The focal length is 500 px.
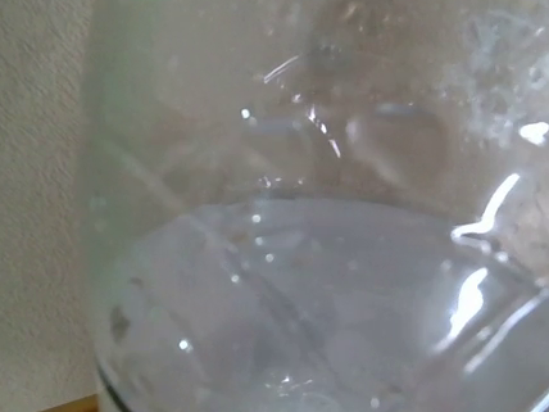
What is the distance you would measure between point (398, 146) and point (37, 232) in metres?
0.07

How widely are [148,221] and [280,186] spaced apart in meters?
0.03

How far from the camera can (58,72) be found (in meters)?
0.09

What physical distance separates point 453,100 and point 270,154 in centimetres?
3.4

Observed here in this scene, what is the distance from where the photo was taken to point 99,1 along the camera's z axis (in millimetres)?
84

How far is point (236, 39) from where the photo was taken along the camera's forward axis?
0.279ft

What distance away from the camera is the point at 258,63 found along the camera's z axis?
8.6 cm

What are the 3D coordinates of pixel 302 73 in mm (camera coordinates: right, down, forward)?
(5, -23, 86)

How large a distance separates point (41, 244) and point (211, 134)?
4.1cm

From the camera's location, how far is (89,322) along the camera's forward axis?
10.5 centimetres

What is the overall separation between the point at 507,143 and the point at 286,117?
40mm

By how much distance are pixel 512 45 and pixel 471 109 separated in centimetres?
1.2

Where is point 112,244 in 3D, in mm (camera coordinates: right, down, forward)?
(-31, 8, 99)

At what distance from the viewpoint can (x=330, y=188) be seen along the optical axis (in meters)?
0.09

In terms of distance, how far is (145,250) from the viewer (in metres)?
0.10

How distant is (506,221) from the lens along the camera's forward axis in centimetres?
9.3

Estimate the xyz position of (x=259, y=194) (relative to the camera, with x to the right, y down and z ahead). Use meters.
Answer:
(-0.003, -0.002, 0.093)

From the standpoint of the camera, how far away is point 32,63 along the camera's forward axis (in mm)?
89
